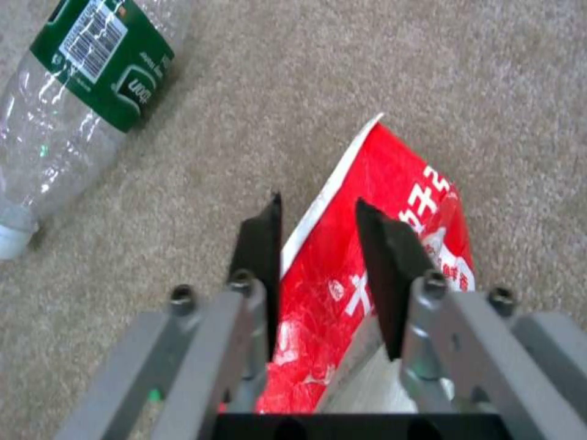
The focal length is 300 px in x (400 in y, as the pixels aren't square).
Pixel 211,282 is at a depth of eighteen centimetres.
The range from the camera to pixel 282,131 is twenty centimetres.
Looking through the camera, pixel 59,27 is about sixteen centimetres away.
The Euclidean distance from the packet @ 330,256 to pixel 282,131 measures eight centimetres.
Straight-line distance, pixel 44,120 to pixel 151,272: nine centimetres.
